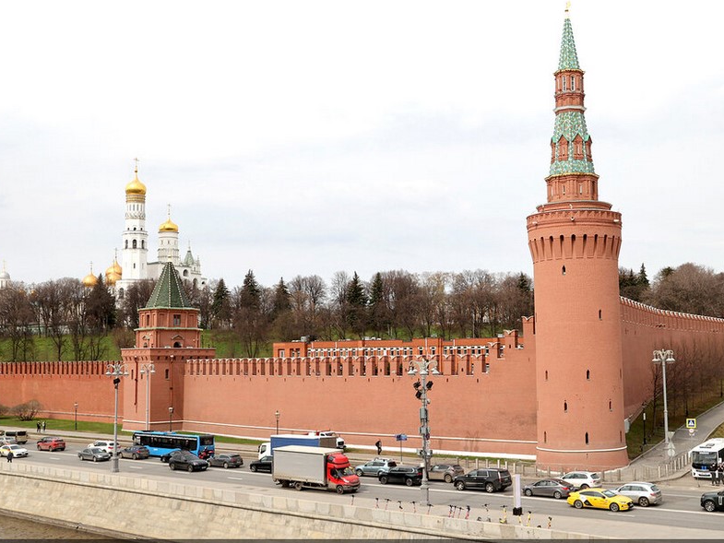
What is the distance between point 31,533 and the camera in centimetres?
4182

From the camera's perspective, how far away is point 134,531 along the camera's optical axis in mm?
38961

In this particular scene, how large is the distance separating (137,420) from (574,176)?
127ft

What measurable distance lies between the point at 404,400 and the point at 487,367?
594cm

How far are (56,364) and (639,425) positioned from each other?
50488 millimetres

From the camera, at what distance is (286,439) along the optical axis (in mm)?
45690

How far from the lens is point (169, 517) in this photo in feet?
124

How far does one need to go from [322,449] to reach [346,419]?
17.8 m

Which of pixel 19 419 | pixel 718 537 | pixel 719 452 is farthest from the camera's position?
pixel 19 419

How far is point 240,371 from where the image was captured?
211 ft

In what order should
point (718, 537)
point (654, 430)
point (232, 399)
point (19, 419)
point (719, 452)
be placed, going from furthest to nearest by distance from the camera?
point (19, 419) → point (232, 399) → point (654, 430) → point (719, 452) → point (718, 537)

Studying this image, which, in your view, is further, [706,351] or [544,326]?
[706,351]

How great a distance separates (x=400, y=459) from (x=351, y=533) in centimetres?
1832

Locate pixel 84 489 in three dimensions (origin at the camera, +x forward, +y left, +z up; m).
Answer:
(42.37, 13.12, -10.31)

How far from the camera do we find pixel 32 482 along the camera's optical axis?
149 feet

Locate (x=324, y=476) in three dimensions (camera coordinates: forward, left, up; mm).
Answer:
(38034, 1613, -8793)

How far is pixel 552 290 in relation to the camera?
45.3m

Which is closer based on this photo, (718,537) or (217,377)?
(718,537)

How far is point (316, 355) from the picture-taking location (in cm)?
7967

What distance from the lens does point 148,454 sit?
54023mm

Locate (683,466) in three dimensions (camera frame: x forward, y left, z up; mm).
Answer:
(43513, -16047, -9755)

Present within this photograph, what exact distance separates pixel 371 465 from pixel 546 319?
11.7 m

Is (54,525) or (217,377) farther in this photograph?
(217,377)
